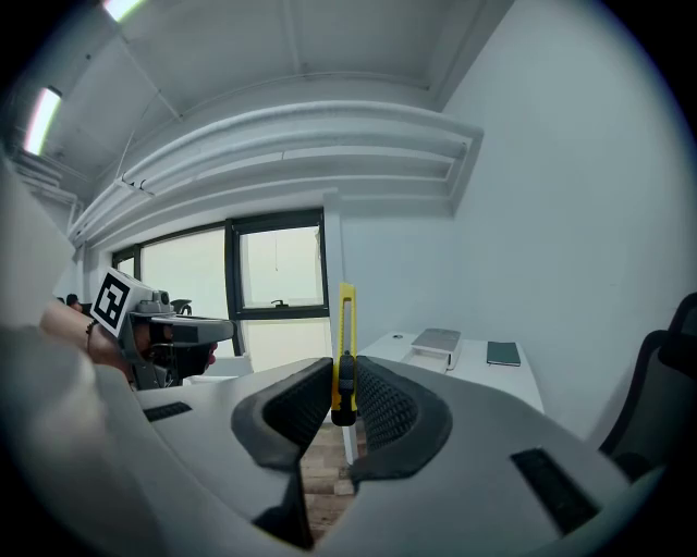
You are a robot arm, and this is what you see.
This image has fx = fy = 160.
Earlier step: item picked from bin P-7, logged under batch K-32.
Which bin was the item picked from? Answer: Bin P-7
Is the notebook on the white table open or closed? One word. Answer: Closed
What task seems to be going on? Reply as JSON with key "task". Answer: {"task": "holding a utility knife in the gripper"}
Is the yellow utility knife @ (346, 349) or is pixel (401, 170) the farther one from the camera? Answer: pixel (401, 170)
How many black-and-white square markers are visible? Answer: One marker
